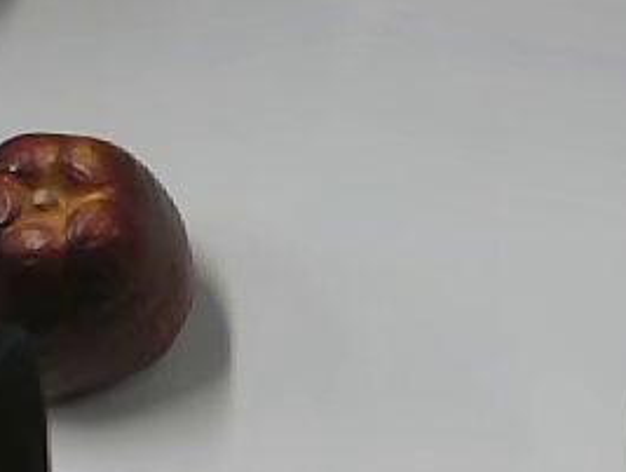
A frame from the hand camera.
Input: distance from camera to pixel (x=514, y=266), in millimetres? Number only.
Output: 368
Input: camera to pixel (x=392, y=118) distance pls
Report lengths in millimetres. Number only.
Output: 402
Input: distance camera pixel (x=439, y=50)
Report lengths in millimetres. Number only.
Output: 417
Input: Tell me which of pixel (x=498, y=428) and pixel (x=26, y=22) sits nearer to the lens.
Output: pixel (x=498, y=428)
Input: What is the Euclidean distance between pixel (x=439, y=50) and pixel (x=26, y=22), in millimetres? Number only.
Output: 154
Input: How far is pixel (x=17, y=5) from me, looking through this camera, in millimetres? Number only.
Output: 435
